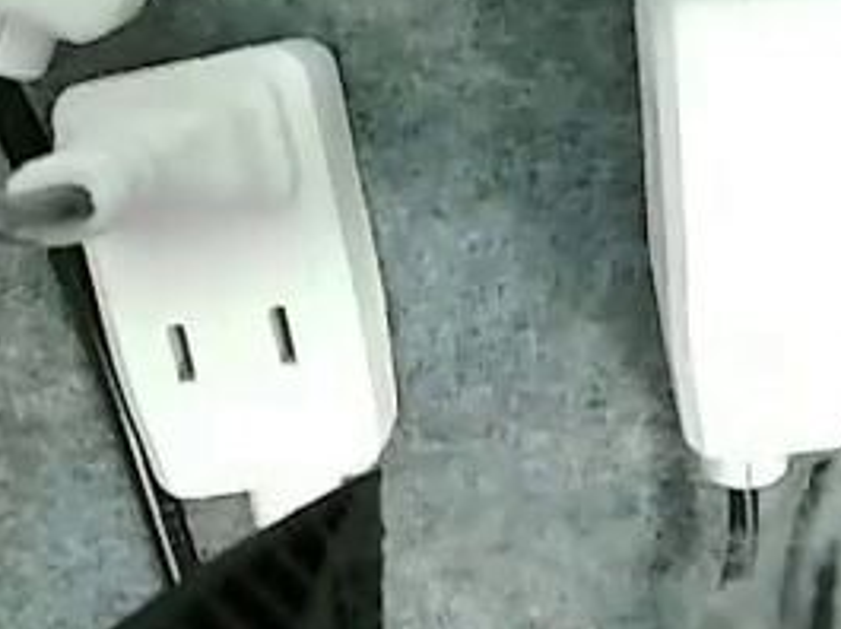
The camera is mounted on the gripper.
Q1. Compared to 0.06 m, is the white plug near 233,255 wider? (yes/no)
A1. No.

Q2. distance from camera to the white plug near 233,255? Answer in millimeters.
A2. 155 mm from the camera.

